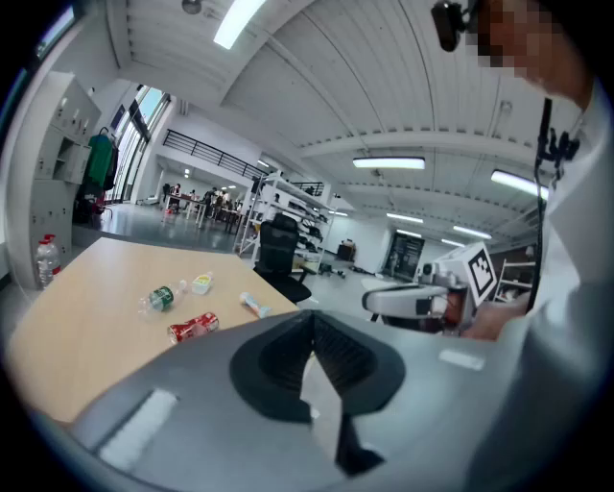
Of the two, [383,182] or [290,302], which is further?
[383,182]

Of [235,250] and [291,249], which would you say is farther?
[235,250]

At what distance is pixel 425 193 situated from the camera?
266.2 centimetres

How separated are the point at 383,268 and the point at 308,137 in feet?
17.854

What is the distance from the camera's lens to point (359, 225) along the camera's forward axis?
5551 mm

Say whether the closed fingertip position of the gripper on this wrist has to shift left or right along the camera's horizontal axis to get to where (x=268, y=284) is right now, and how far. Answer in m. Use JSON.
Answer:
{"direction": "left", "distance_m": 0.233}

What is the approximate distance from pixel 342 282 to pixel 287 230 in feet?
9.135

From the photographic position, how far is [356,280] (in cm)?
436.3

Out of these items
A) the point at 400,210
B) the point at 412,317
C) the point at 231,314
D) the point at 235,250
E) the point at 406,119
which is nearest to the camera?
the point at 412,317

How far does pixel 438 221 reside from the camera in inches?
147.91

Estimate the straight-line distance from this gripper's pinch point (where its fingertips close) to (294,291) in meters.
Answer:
1.277

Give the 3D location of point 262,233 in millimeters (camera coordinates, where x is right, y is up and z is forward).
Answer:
(-454, 53, 1416)

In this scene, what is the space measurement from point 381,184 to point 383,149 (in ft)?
4.666

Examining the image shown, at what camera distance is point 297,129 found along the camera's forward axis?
2.212 metres

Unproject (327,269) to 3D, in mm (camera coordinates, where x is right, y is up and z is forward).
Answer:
(637, -944, 4377)

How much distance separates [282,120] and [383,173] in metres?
2.297

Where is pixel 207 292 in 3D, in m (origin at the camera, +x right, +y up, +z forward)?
(-0.420, -0.226, 0.516)

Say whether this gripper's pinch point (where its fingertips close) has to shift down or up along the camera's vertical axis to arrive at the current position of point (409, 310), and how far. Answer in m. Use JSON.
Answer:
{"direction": "down", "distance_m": 0.031}

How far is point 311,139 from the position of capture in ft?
8.022

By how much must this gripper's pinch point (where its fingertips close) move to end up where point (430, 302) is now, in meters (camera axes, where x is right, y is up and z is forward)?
(0.139, -0.022, 0.023)

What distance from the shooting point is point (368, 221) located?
536.6cm

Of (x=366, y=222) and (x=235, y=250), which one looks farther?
(x=366, y=222)

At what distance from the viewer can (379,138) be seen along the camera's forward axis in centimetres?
169.0

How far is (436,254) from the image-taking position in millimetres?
4668

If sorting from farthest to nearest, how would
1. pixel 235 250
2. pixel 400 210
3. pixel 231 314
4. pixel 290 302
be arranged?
pixel 400 210 > pixel 235 250 > pixel 290 302 > pixel 231 314

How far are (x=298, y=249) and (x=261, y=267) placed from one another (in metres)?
2.043

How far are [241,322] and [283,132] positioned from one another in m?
3.062
